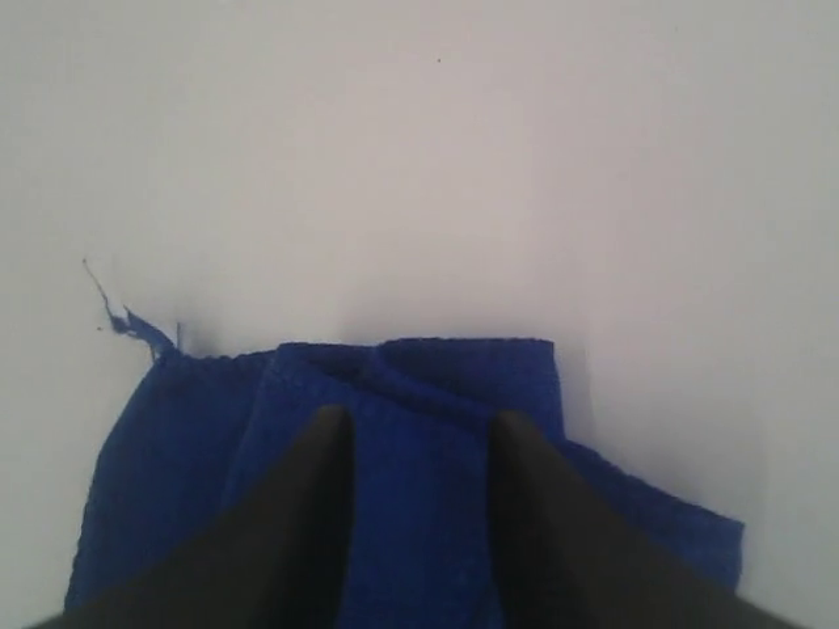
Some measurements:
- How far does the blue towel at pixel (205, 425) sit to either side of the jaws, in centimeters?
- About 5.4 cm left.
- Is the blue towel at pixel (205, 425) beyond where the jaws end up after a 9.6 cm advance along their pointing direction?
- No
